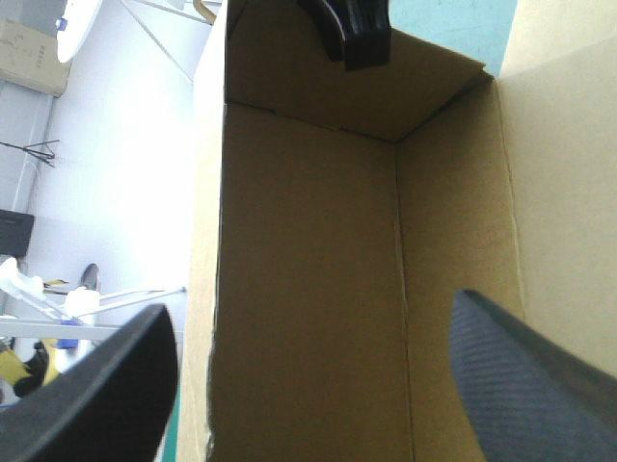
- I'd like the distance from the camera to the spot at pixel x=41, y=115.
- approximately 16.4 ft
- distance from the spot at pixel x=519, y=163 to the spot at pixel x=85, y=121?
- approximately 14.4 ft
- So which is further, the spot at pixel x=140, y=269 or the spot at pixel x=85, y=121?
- the spot at pixel x=85, y=121
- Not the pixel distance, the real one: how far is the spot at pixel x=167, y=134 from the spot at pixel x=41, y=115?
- approximately 9.6 ft
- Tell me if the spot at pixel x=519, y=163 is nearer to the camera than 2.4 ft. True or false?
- true
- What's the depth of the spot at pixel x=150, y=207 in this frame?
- approximately 9.1 ft
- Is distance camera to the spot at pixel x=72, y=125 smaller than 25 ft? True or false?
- true
